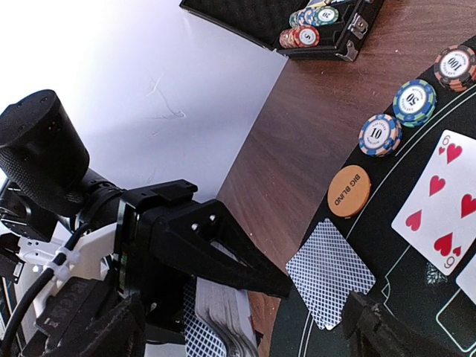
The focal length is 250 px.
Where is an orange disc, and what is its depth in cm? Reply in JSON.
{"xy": [349, 189], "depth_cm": 21.1}
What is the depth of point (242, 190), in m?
0.430
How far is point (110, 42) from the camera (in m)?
0.410
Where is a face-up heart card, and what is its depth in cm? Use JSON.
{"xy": [435, 219], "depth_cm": 13.2}
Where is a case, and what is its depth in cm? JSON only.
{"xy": [258, 20], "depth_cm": 42.0}
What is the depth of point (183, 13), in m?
0.419
